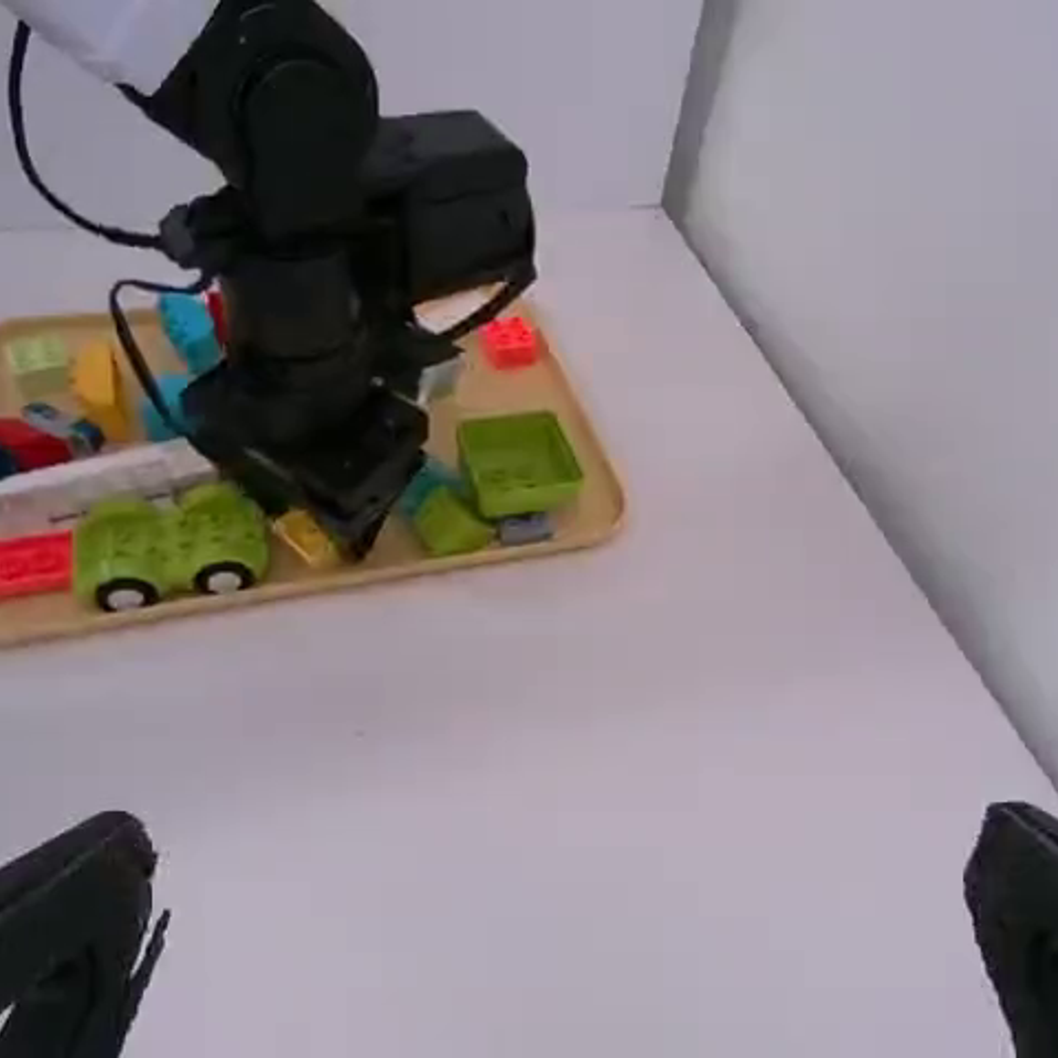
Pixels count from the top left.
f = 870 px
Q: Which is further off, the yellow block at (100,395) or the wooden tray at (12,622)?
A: The yellow block is farther.
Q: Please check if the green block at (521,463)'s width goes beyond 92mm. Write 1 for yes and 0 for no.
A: 0
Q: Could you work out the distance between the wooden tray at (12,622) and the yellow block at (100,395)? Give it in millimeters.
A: I get 146mm.
